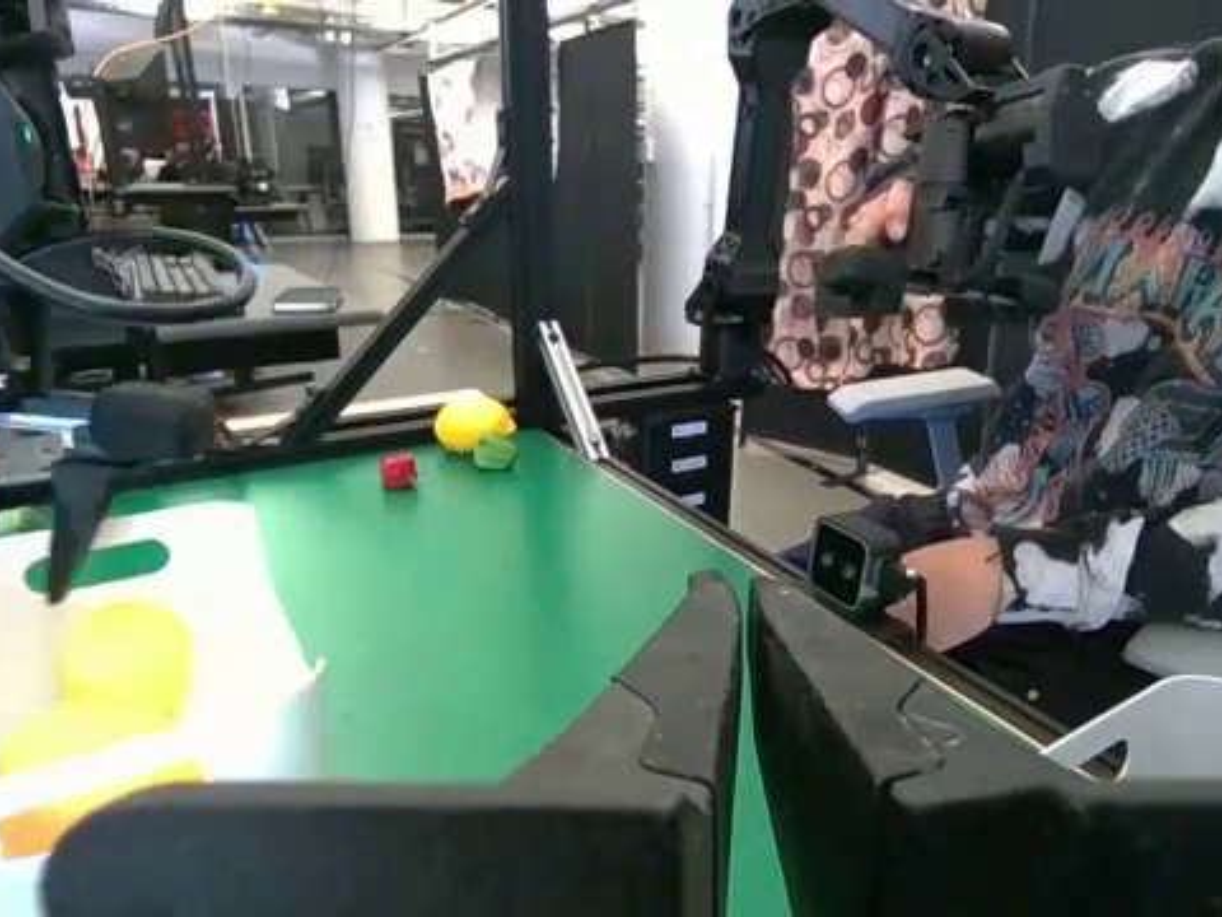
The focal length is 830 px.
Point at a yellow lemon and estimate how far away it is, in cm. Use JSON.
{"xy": [472, 419], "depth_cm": 73.4}
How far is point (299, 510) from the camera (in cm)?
61.8
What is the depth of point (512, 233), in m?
0.769
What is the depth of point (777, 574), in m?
0.529
